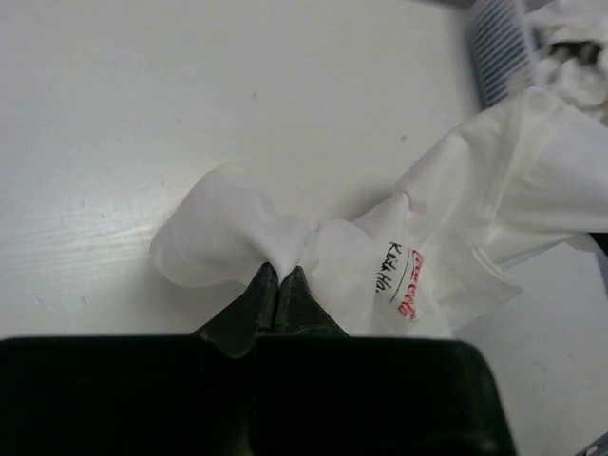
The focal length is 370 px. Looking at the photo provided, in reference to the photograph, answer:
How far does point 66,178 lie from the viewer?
31.0 centimetres

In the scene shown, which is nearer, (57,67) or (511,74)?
(57,67)

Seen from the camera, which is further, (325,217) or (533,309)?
(533,309)

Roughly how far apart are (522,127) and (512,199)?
5.8 centimetres

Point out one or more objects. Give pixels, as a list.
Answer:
- label [403,285]

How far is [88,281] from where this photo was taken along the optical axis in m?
0.304

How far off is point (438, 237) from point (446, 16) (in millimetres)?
432

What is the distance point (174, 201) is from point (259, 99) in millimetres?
149

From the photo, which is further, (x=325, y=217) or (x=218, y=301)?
(x=325, y=217)

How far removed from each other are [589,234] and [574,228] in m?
0.022

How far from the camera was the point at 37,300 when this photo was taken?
28.7 cm

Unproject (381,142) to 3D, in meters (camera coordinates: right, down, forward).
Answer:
(0.107, -0.112, 0.469)

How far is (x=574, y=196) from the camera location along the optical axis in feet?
0.954

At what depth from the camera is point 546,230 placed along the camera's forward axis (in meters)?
0.309

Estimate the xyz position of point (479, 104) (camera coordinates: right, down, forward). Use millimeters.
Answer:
(281, -195, 570)

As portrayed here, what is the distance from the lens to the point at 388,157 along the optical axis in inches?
18.52

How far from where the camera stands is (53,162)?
1.009ft

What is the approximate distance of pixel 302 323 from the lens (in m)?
0.087
